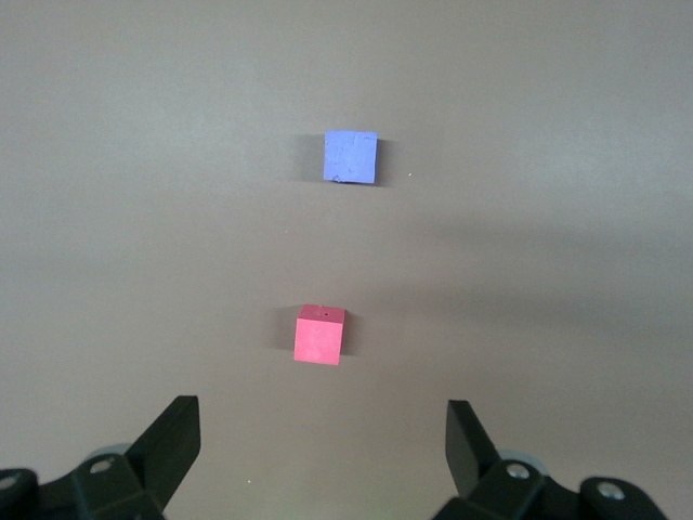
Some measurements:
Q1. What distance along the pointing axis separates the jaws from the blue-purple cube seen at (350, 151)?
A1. 34.8 centimetres

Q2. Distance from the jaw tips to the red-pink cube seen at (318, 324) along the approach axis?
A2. 37.7 centimetres

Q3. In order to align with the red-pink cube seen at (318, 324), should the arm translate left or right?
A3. left

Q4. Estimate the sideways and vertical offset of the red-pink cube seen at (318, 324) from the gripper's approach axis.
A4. 3.0 centimetres to the left, then 4.8 centimetres down

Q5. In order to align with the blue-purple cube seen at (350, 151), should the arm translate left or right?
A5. right

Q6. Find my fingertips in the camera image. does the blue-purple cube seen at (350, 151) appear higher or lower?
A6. higher

